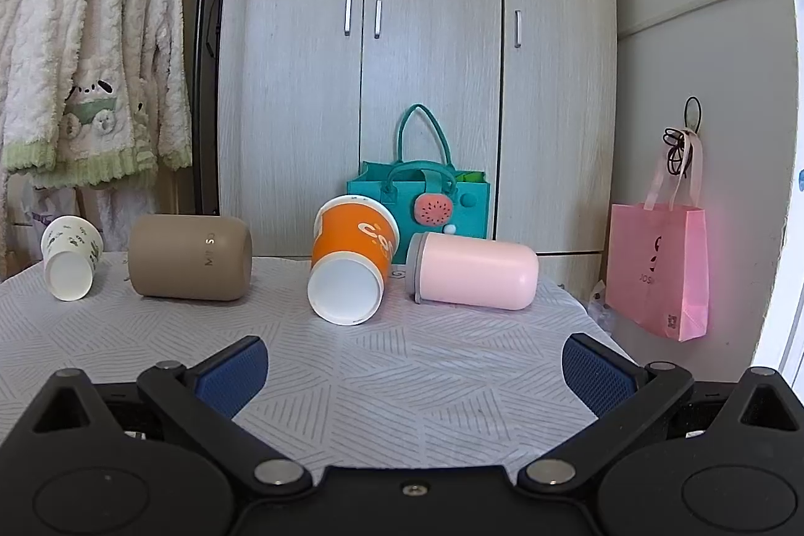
(1) Looking from the camera, on which side of the pink cup at column 450, row 268 would you find the tan tumbler, left or right?
Solution: left
(2) From the camera's view, to catch the orange paper cup at column 357, row 235 before it topples sideways into the tan tumbler, put the support on its right or left side?
Solution: left
(3) If the orange paper cup at column 357, row 235 were moved halfway toward the white cup at column 69, row 243, would it then be right of the white cup at column 69, row 243 in the camera's view?
Solution: yes
